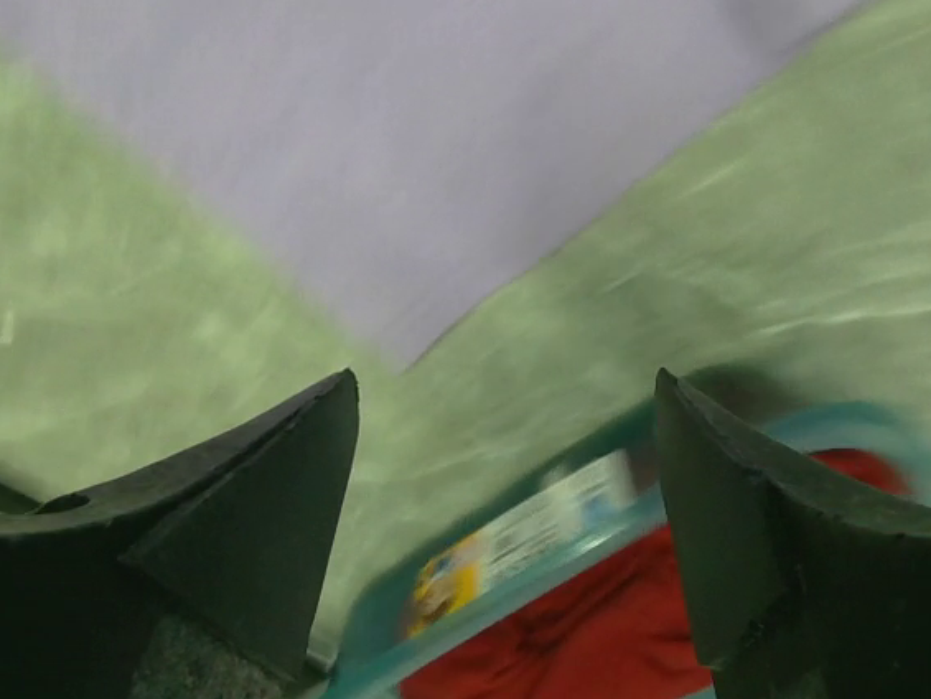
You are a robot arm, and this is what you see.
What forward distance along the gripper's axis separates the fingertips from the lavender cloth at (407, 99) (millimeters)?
137
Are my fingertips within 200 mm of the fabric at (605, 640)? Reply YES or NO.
NO
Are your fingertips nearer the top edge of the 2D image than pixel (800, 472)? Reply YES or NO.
YES
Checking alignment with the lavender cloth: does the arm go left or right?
left
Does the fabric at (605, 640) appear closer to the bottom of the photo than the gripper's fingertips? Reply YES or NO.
YES
